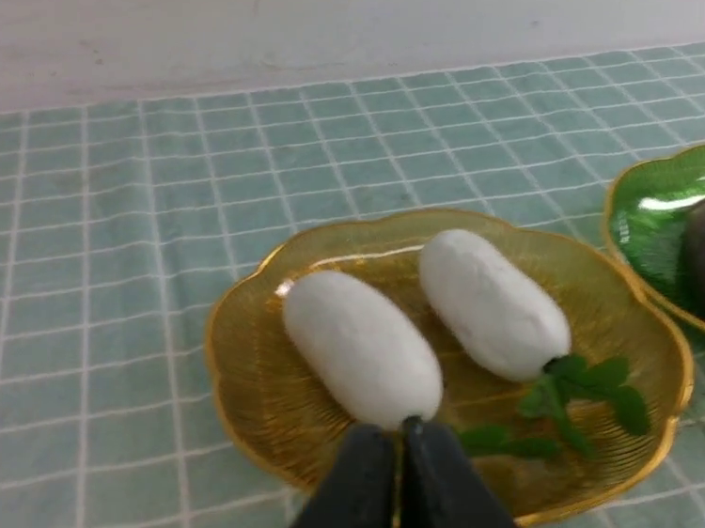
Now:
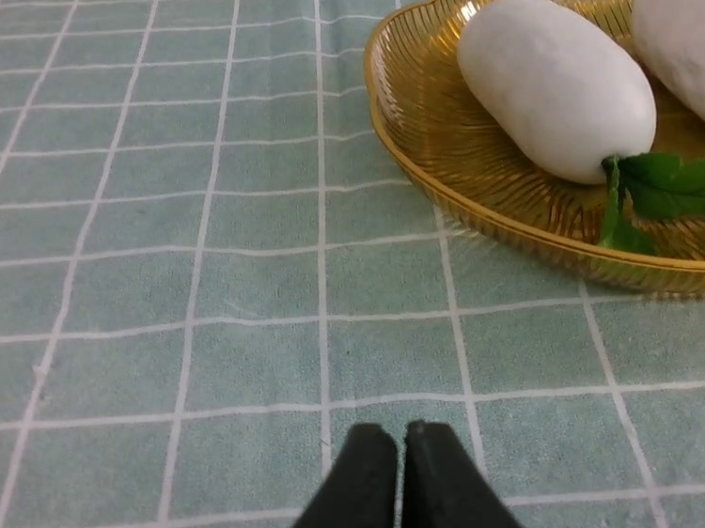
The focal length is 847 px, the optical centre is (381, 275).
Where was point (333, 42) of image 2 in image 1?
[177, 298]
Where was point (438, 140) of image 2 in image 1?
[275, 397]
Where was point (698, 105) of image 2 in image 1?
[475, 356]
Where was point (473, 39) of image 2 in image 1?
[292, 314]
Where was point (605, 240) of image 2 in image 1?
hidden
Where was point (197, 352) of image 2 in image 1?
out of view
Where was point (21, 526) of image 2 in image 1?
out of view
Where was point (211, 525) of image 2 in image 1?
out of view
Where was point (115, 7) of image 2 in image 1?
out of view
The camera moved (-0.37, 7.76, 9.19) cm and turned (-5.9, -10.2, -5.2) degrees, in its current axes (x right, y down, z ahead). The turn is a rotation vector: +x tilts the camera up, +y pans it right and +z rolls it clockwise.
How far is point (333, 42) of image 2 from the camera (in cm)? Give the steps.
Match in image 1: (177, 298)
Lens distortion: small
Without the rotation = (177, 298) rotated by (5.9, 10.2, 5.2) degrees = (334, 200)
Parallax in y = 200 - 42 = 158 px
Pixels from centre = 200 - 275 = -75 px
Depth = (focal length × move down - pixels from centre × move ahead) / parallax = (847 × 7.76 - (-75) × 9.19) / 158 = (6572.72 - (-689.25)) / 158 = 7261.97 / 158 = 46.0 cm
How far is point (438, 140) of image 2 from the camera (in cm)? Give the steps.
Match in image 1: (275, 397)
Lens distortion: small
Without the rotation = (275, 397) rotated by (5.9, 10.2, 5.2) degrees = (420, 305)
Parallax in y = 305 - 140 = 165 px
Pixels from centre = 305 - 275 = 30 px
Depth = (focal length × move down - pixels from centre × move ahead) / parallax = (847 × 7.76 - 30 × 9.19) / 165 = (6572.72 - 275.7) / 165 = 6297.02 / 165 = 38.2 cm
